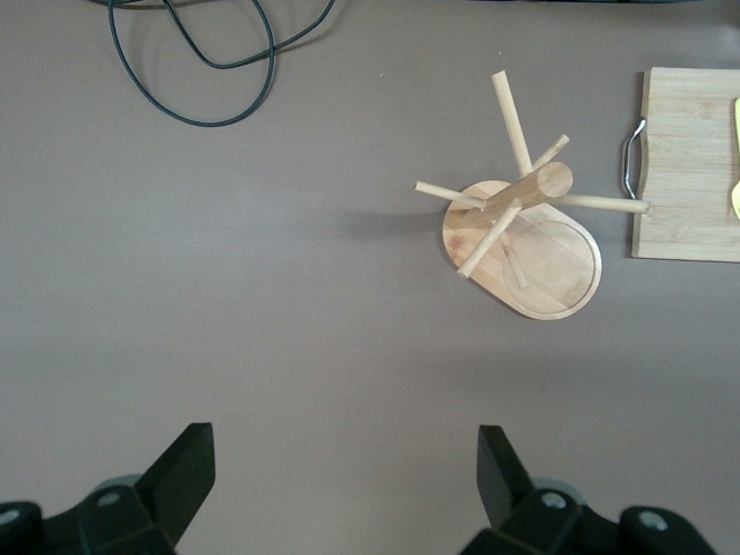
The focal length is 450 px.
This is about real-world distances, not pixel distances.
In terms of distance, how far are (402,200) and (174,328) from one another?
35.5 centimetres

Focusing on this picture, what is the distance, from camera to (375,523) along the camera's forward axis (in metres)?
0.613

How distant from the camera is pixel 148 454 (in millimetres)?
618

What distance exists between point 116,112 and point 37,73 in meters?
0.117

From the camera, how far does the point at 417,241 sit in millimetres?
594

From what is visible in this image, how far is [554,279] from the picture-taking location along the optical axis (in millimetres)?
582

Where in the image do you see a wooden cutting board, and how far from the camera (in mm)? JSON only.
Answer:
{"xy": [688, 174], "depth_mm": 564}

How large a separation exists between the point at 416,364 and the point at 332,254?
0.608 feet

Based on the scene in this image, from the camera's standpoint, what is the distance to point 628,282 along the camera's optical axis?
23.16 inches

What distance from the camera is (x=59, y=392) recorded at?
0.616 meters

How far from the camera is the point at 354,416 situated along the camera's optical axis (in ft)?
1.992

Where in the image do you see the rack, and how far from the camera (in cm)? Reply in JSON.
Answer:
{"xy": [554, 260], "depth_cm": 58.1}

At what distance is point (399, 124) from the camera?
58.8cm

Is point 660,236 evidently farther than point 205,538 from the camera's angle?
No

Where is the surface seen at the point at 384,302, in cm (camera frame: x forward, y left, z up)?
(59.9, -1.4, -2.6)

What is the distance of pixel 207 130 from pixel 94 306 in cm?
28.7

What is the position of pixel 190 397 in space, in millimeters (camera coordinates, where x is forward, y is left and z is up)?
(612, 252, -157)

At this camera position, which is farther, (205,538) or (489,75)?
(205,538)
